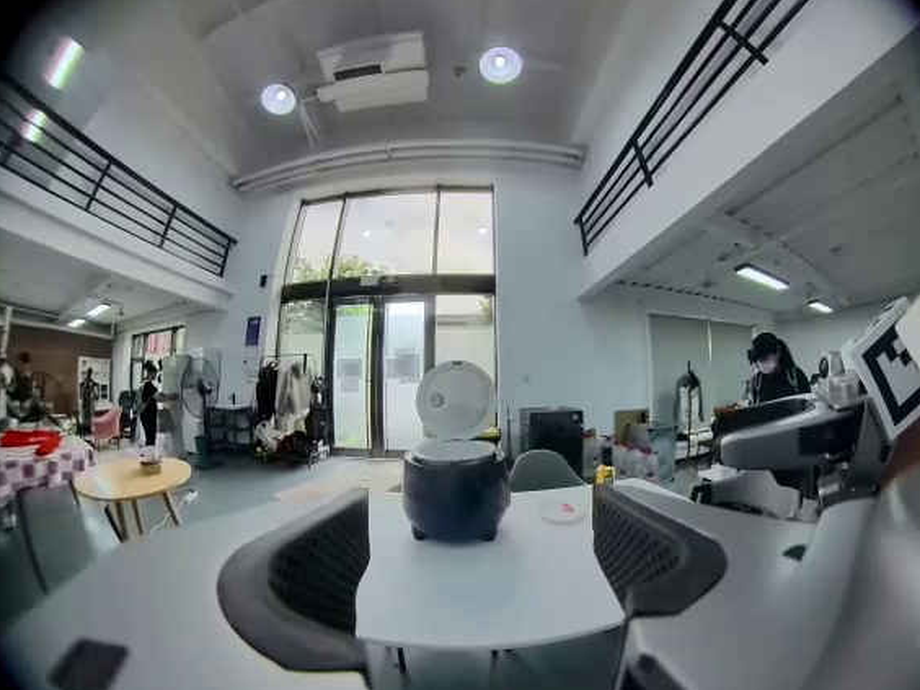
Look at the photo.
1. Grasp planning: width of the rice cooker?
Close to 24 cm.
